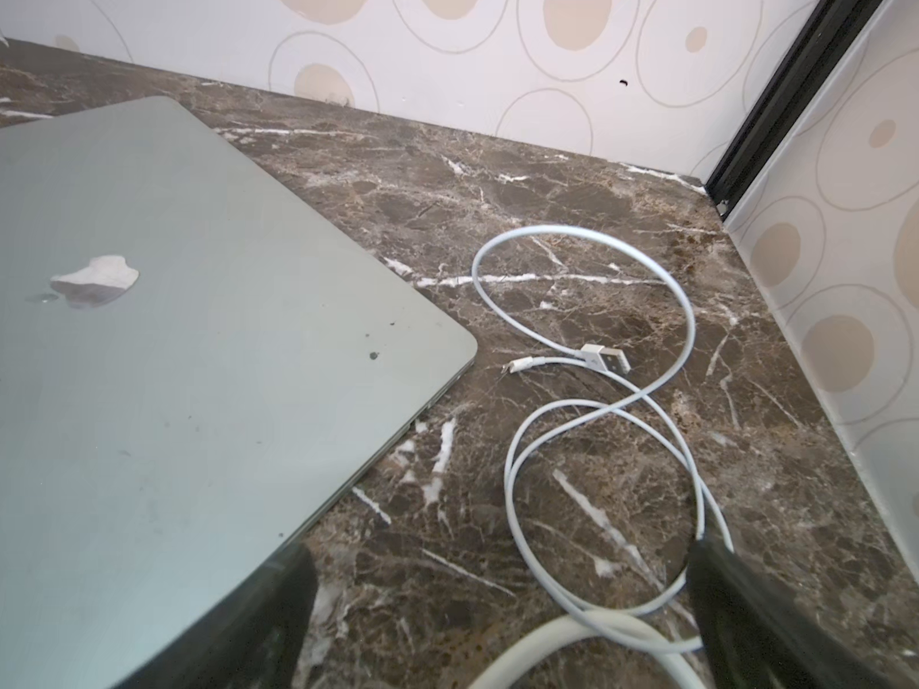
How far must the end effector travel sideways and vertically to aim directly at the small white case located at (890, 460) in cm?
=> I'd need a view that shows the small white case, and this one doesn't.
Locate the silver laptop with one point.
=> (160, 327)
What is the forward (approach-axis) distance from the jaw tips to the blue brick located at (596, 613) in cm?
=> I can't see the blue brick here.
